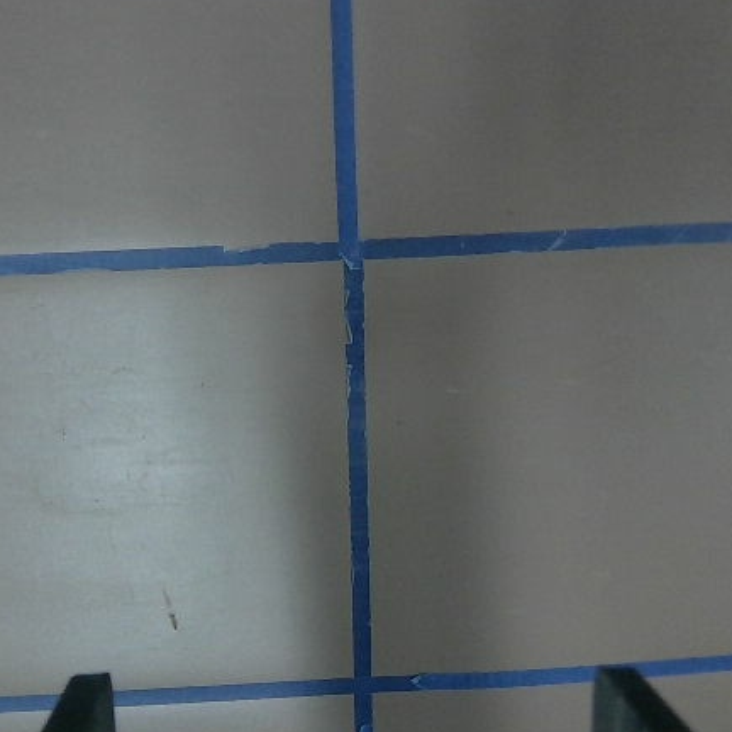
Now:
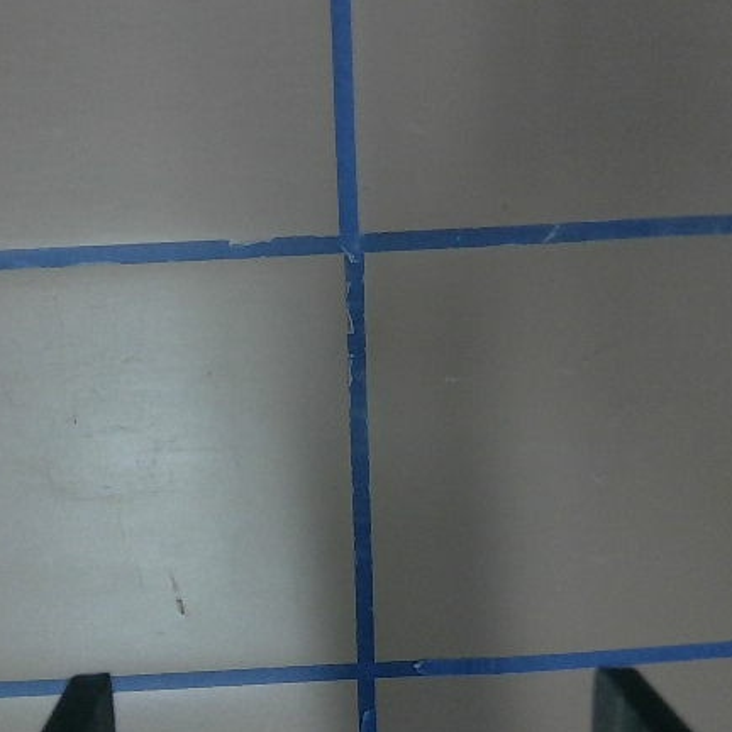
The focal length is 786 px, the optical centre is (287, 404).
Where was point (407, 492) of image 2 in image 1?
[406, 505]
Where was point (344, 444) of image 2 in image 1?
[342, 457]
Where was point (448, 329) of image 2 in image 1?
[450, 339]
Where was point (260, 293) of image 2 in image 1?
[255, 302]
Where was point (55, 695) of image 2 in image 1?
[45, 708]
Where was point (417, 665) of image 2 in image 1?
[415, 679]
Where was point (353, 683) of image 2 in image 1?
[349, 698]
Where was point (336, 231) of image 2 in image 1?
[335, 237]
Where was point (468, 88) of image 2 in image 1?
[473, 89]
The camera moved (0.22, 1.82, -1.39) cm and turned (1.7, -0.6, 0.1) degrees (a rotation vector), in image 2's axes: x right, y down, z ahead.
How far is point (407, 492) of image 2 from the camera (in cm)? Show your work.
In image 1: (406, 505)
Lens distortion: small
Corrected for the turn = (406, 505) rotated by (-1.7, 0.6, -0.1) degrees = (415, 529)
Disparity in y = 529 - 492 = 37 px
Pixels from centre = 529 - 404 = 125 px
Depth = (focal length · move down - pixels from centre · move ahead) / disparity = (786 · 1.82 - 125 · (-1.39)) / 37 = (1430.52 - (-173.75)) / 37 = 1604.27 / 37 = 43.4 cm
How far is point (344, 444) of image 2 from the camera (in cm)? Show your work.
In image 1: (342, 457)
Lens distortion: small
Corrected for the turn = (342, 457) rotated by (-1.7, 0.6, -0.1) degrees = (351, 480)
Disparity in y = 480 - 444 = 36 px
Pixels from centre = 480 - 404 = 76 px
Depth = (focal length · move down - pixels from centre · move ahead) / disparity = (786 · 1.82 - 76 · (-1.39)) / 36 = (1430.52 - (-105.64)) / 36 = 1536.16 / 36 = 42.7 cm
